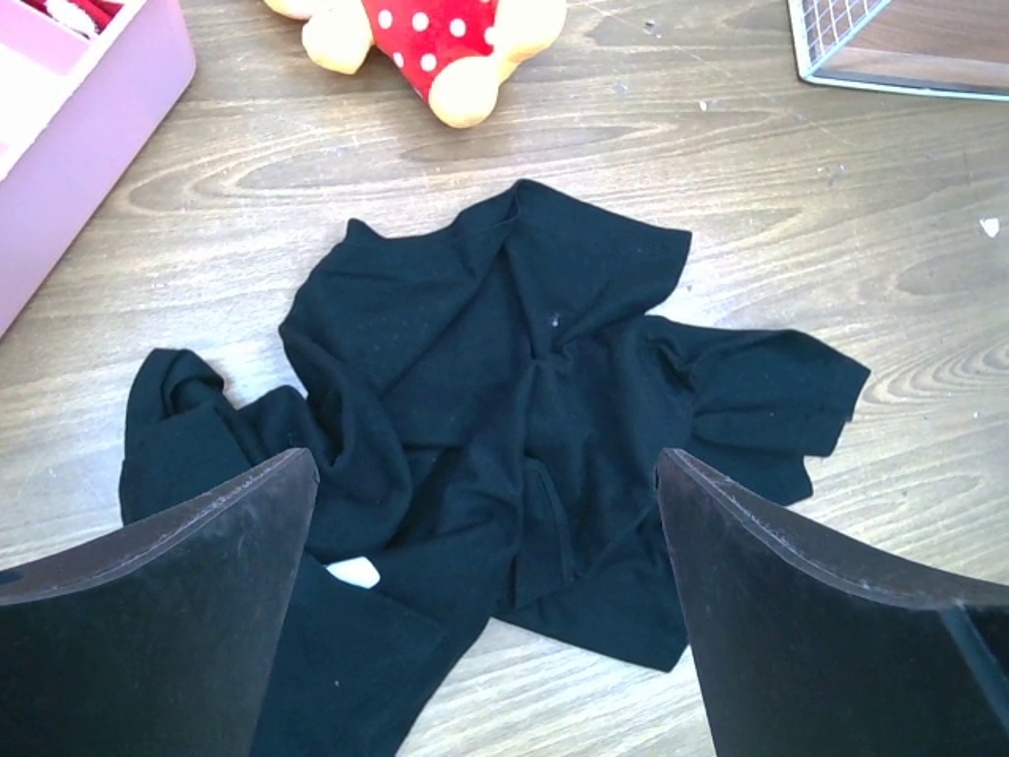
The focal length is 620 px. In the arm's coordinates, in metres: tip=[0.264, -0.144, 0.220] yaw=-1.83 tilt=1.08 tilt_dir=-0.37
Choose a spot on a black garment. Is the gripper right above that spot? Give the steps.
Black garment: pixel (495, 402)
Where the gripper would land: (426, 486)
Gap right in the image ≈ 0.037 m
Gap up in the image ≈ 0.045 m
Image right, in the arm's axes = (cos(yaw), sin(yaw)) = (cos(-1.83), sin(-1.83)) = (-0.256, -0.967)
Image up, in the arm's axes = (-sin(yaw), cos(yaw)) = (0.967, -0.256)
Move = gap right * image right + gap up * image up = 0.037 * (-0.256, -0.967) + 0.045 * (0.967, -0.256) = (0.034, -0.047) m
Goal = tip + move = (0.264, -0.144) + (0.034, -0.047) = (0.298, -0.191) m
Distance to move = sqrt(0.034^2 + (-0.047)^2) = 0.058 m
Lined up (within 0.02 m)? 0.058 >= 0.02, so no
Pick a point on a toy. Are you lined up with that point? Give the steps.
Toy: pixel (457, 48)
Where the gripper would land: (426, 486)
Gap right in the image ≈ 0.008 m
Gap up in the image ≈ 0.232 m
Image right, in the arm's axes = (cos(yaw), sin(yaw)) = (cos(-1.83), sin(-1.83)) = (-0.256, -0.967)
Image up, in the arm's axes = (-sin(yaw), cos(yaw)) = (0.967, -0.256)
Move = gap right * image right + gap up * image up = 0.008 * (-0.256, -0.967) + 0.232 * (0.967, -0.256) = (0.222, -0.067) m
Goal = tip + move = (0.264, -0.144) + (0.222, -0.067) = (0.486, -0.211) m
Distance to move = sqrt(0.222^2 + (-0.067)^2) = 0.232 m
Lined up (within 0.02 m)? 0.232 >= 0.02, so no
